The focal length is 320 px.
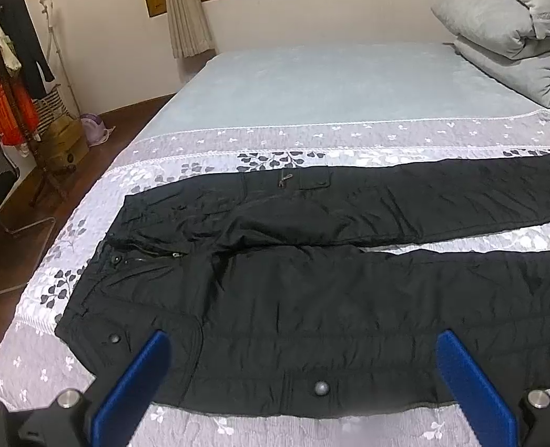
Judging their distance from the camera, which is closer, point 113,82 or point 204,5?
point 204,5

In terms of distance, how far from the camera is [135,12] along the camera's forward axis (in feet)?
5.937

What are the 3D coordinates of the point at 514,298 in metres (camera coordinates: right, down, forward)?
(0.303, 0.093, 0.322)

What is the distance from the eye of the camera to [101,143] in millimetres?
2317

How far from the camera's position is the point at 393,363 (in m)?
0.305

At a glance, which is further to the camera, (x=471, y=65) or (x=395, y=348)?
(x=471, y=65)

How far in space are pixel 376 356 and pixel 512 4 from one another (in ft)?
4.105

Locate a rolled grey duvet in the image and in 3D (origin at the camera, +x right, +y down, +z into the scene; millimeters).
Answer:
[523,34], at (785, -646, 684)

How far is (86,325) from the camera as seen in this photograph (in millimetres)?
391

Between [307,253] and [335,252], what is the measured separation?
39 mm

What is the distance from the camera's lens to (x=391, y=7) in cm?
165.0

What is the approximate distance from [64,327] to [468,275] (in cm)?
58.1

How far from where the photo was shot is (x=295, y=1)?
5.683ft

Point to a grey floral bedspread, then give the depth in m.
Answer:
(303, 444), 0.267 m

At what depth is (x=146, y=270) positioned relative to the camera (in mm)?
448

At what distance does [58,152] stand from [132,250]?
203.2cm

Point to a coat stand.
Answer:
[3,71]

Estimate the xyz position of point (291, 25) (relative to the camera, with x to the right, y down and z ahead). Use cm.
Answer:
(7.9, -130.3, 184.2)

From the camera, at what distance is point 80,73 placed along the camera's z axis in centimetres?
211.5

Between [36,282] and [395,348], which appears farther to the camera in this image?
[36,282]
